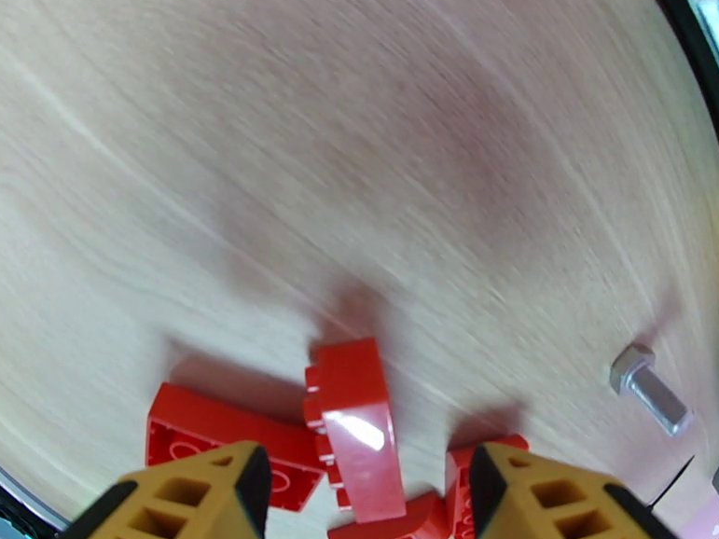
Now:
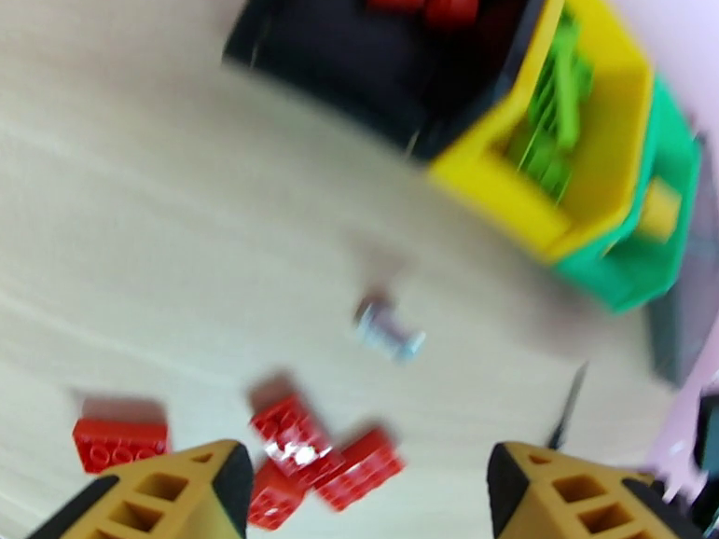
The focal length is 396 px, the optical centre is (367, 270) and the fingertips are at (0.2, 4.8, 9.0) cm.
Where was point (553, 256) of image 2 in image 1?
out of view
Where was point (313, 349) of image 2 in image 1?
[561, 384]
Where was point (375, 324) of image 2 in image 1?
[639, 376]
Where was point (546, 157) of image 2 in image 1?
out of view
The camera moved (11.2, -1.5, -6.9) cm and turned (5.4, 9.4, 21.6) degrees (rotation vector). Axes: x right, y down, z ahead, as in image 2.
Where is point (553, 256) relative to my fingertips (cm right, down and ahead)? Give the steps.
In image 1: out of view, so can't triangulate
Depth ≈ 24.6 cm
Right of the camera ≈ 12.7 cm
Down from the camera ≈ -0.9 cm
From the fingertips = (right, down, depth) - fingertips = (12.7, -0.9, 24.6) - (0.2, 4.8, 9.0) = (12.5, -5.7, 15.6) cm
Between the fingers? no
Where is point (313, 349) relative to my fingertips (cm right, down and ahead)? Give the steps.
In image 1: (561, 384)
Lens distortion: too large to triangulate
Depth ≈ 23.0 cm
Right of the camera = (x - centre x) · depth / focal length = (313 - 367) · 23.0 / 396 = -3.1 cm
Down from the camera = (y - centre y) · depth / focal length = (349 - 270) · 23.0 / 396 = 4.6 cm
From the fingertips = (right, down, depth) - fingertips = (-3.1, 4.6, 23.0) - (0.2, 4.8, 9.0) = (-3.3, -0.2, 14.0) cm
Between the fingers? no
